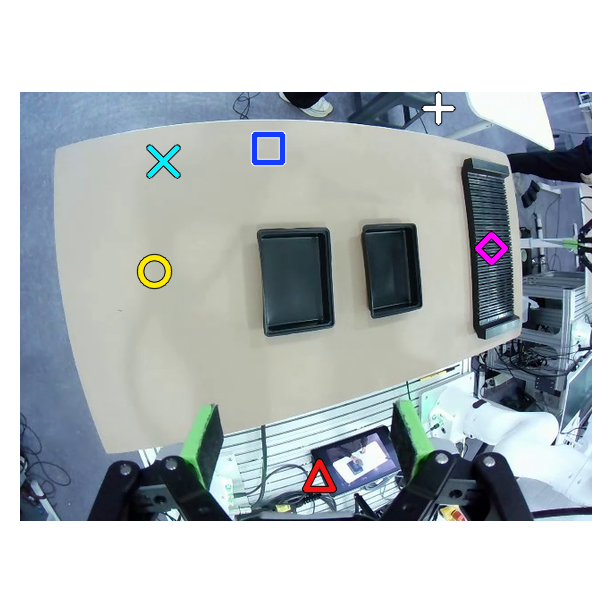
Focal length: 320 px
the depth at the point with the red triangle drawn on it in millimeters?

The camera is 851 mm from the point with the red triangle drawn on it.

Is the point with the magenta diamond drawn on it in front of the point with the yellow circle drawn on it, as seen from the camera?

No.

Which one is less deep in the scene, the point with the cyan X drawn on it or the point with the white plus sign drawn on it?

Should be the point with the cyan X drawn on it.

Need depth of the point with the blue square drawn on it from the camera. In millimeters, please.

556 mm or so.

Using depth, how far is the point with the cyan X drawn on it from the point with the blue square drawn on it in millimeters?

Approximately 198 mm.

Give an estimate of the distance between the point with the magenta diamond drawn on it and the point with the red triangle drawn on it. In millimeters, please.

roughly 805 mm

